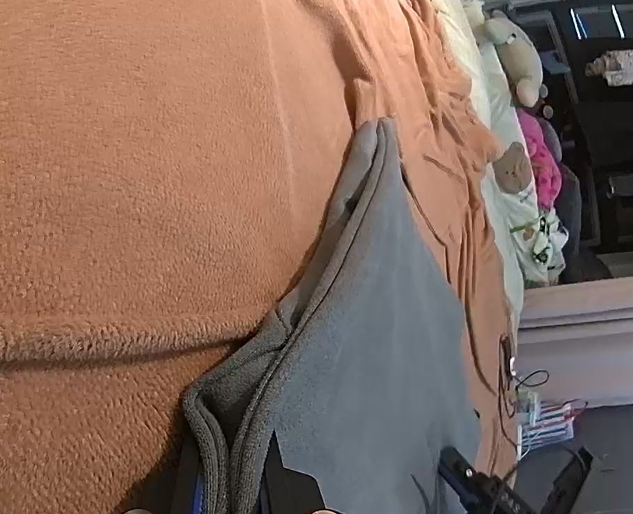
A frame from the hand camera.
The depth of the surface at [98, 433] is 8.7 cm.
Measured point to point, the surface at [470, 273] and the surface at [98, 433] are 60.0 cm apart.
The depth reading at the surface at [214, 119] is 15.1 cm.
